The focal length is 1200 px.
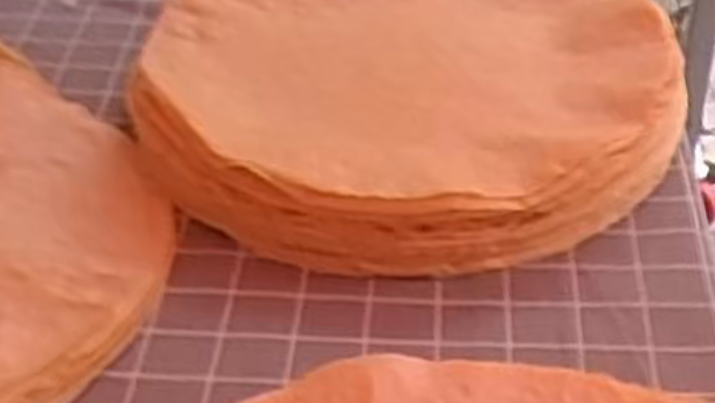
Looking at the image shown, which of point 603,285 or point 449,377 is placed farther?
point 603,285

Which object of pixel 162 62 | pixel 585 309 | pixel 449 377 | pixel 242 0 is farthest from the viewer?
pixel 242 0

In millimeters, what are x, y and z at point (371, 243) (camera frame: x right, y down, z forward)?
(8, 24, 693)

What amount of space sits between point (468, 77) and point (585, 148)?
0.390ft

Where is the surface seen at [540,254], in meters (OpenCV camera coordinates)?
(0.109, 0.031, 0.707)

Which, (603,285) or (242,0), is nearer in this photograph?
(603,285)

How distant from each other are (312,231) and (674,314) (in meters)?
0.212

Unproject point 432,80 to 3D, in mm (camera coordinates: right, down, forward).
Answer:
(51, -81, 805)

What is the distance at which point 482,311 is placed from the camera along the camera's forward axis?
2.233 ft

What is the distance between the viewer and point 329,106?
0.778 m

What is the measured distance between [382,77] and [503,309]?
203 mm

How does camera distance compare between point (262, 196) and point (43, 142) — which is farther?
point (43, 142)

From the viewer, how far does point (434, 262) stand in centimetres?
69.8

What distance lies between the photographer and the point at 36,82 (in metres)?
0.868

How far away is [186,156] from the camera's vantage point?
744 mm

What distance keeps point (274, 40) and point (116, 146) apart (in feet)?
0.439

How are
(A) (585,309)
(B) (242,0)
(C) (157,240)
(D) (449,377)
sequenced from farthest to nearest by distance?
(B) (242,0), (C) (157,240), (A) (585,309), (D) (449,377)

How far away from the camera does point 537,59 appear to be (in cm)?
82.5

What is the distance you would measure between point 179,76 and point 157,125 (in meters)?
0.049

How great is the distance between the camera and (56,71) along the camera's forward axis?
917mm

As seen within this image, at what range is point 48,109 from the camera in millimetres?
839

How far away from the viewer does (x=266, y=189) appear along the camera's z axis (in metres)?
0.708

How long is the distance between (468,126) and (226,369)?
8.79 inches
